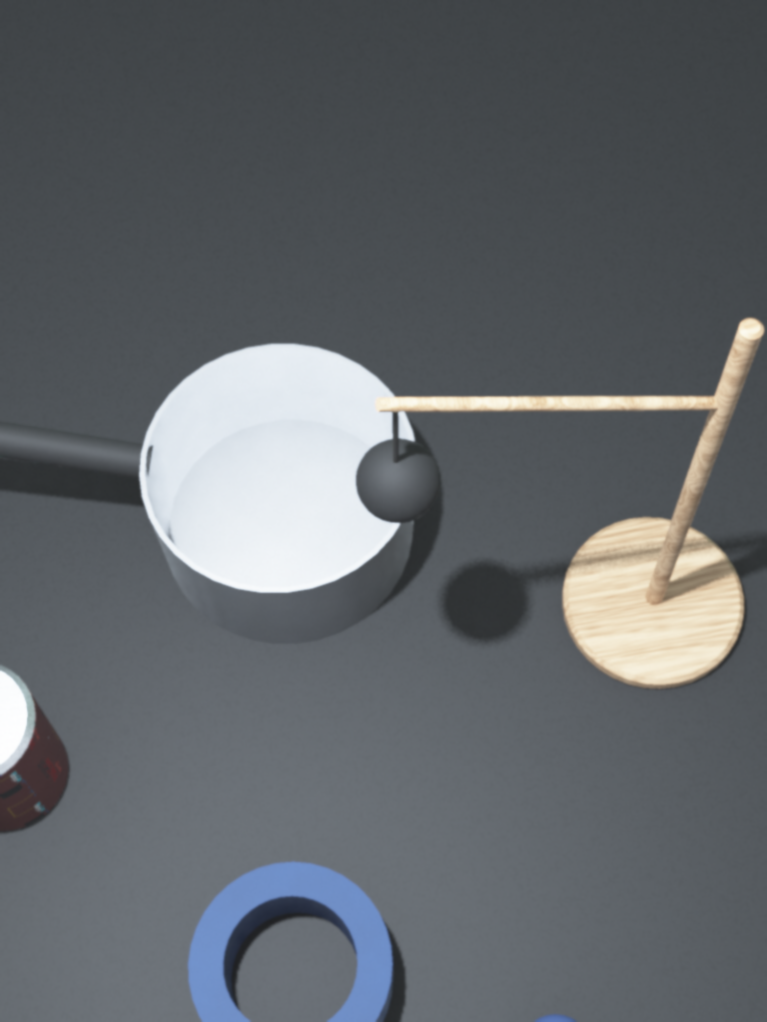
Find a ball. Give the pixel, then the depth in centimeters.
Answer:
(397,481), 80.2 centimeters

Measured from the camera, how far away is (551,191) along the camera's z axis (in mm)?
1205

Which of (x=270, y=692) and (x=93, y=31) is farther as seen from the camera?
(x=93, y=31)

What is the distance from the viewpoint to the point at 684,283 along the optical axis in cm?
117.0

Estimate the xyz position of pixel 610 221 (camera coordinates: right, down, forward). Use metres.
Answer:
(0.165, -0.211, 1.193)

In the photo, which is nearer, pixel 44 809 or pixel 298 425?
pixel 44 809

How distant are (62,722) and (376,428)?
0.276 m

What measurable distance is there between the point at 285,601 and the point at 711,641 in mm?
274

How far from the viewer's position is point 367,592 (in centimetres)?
102.7

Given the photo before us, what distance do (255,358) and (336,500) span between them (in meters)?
0.114

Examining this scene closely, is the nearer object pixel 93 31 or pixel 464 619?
pixel 464 619

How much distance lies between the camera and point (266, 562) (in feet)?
3.539

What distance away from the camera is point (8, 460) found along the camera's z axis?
1117mm

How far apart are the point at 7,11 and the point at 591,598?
0.659 meters

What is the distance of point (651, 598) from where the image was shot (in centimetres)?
104.3

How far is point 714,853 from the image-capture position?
3.274 ft

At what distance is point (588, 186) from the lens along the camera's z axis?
1.206 metres

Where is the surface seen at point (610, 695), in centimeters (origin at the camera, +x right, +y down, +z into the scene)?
(14.4, 11.7, 104.1)
